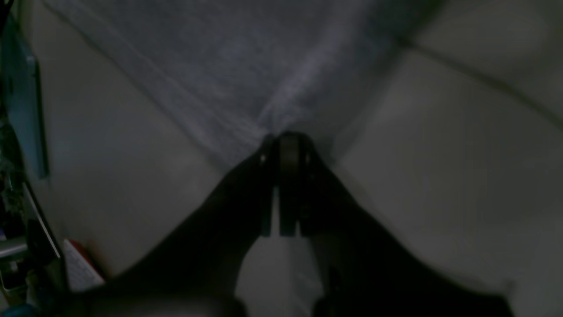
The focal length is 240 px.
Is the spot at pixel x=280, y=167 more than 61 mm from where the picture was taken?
yes
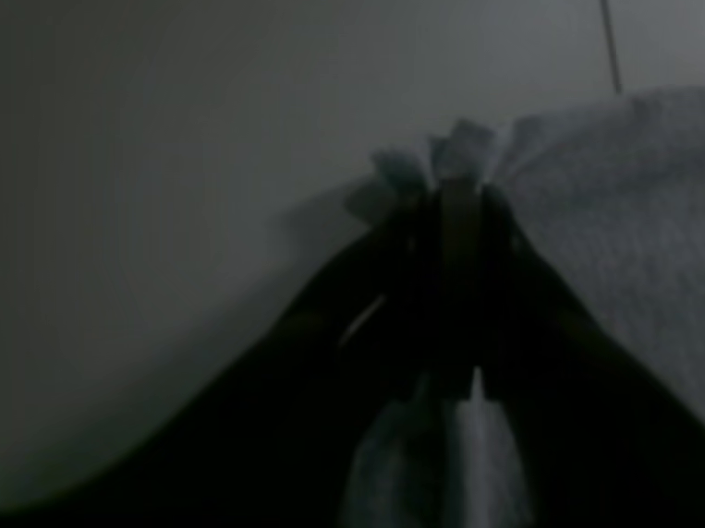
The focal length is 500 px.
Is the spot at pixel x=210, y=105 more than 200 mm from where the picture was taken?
no
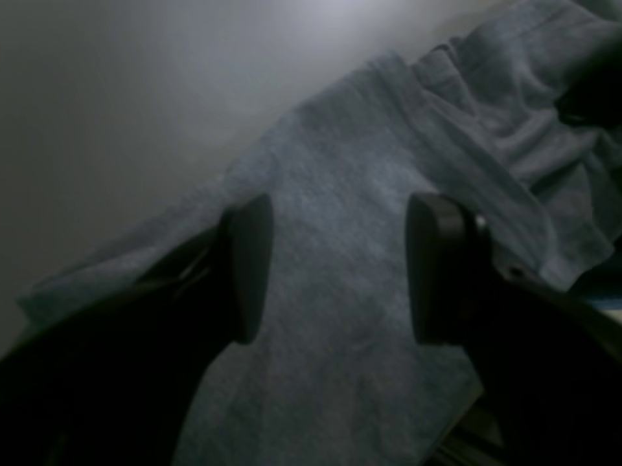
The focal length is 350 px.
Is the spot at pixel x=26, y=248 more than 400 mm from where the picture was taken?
no
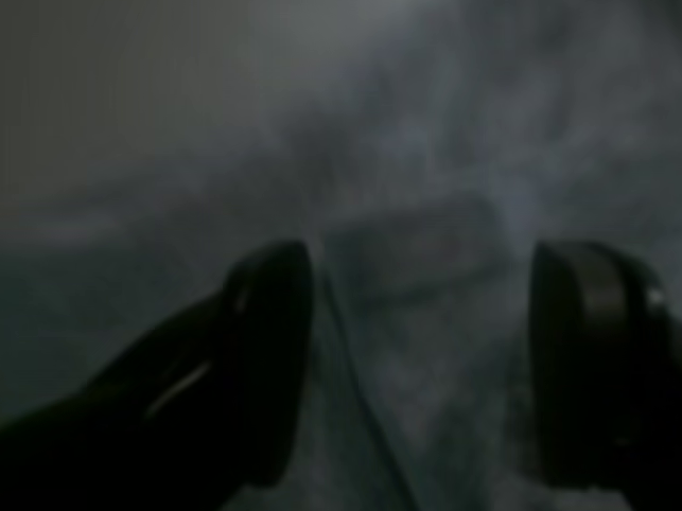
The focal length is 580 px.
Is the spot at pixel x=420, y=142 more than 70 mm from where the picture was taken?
yes
